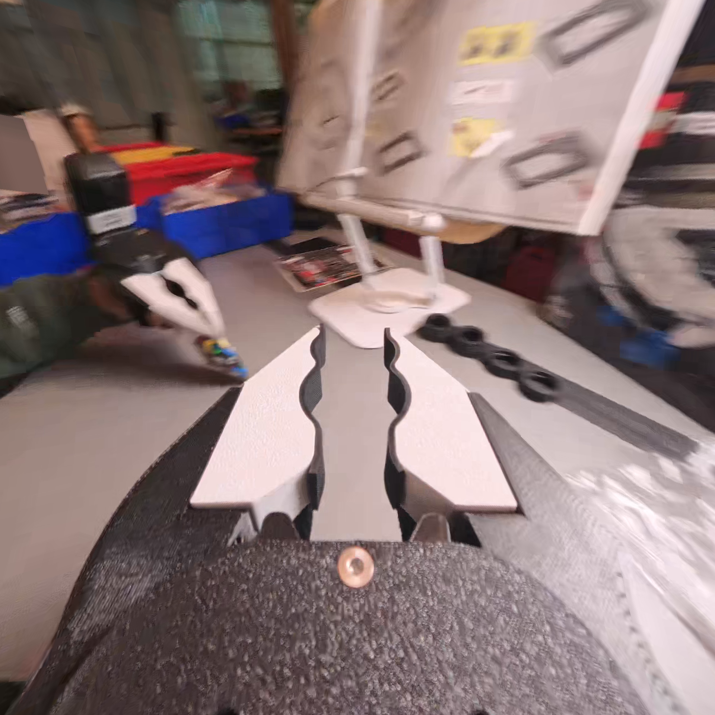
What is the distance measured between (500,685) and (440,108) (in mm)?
374

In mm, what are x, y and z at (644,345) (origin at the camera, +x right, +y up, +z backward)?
(308, 13, -322)

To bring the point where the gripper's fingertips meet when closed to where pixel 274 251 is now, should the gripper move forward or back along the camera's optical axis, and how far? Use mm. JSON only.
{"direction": "forward", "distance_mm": 541}

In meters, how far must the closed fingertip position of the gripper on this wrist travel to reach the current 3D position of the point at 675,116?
0.350

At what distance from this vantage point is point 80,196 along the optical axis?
0.870ft

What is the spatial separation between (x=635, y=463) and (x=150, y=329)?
62.4 cm

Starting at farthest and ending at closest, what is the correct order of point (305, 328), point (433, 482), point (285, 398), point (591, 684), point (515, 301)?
1. point (515, 301)
2. point (305, 328)
3. point (285, 398)
4. point (433, 482)
5. point (591, 684)

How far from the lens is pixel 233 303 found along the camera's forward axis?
52.0cm

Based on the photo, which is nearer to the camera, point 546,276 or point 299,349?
point 299,349

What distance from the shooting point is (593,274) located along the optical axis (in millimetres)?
353

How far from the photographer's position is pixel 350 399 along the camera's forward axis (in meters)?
0.340

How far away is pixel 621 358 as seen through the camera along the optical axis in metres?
0.350

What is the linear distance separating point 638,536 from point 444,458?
0.263 meters

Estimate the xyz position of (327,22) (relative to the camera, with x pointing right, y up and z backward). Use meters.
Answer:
(-0.034, 0.378, -0.338)

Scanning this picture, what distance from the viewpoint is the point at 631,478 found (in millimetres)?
259

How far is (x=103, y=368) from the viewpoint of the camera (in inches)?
15.75

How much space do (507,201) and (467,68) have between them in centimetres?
12.1

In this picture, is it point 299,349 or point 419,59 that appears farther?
point 419,59

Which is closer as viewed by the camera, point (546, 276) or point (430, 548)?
point (430, 548)

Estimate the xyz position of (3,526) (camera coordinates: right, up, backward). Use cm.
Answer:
(-29.4, -14.0, -24.9)

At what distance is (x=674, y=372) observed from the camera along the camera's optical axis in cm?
30.3

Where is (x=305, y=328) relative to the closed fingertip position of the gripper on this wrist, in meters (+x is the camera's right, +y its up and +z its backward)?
(-0.079, 0.029, -0.300)

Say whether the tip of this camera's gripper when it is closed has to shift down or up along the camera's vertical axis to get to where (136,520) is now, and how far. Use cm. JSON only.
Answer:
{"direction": "down", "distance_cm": 4.7}

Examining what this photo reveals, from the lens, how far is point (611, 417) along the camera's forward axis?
30.9 cm

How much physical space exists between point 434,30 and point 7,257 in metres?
0.742

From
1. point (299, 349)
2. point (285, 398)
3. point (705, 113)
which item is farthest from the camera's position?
point (705, 113)

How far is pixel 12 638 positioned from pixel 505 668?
0.322m
